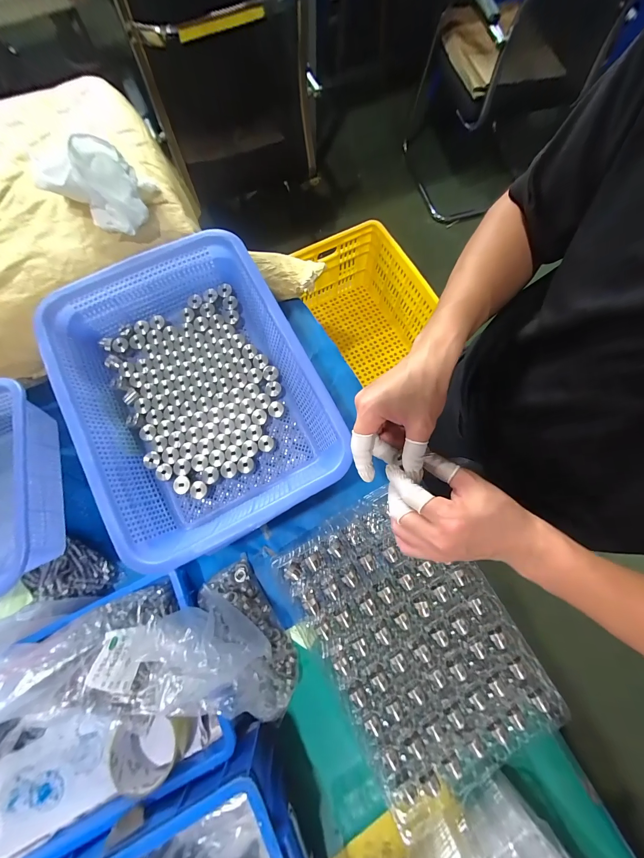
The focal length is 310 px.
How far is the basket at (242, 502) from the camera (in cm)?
40.1
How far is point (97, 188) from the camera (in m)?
0.39
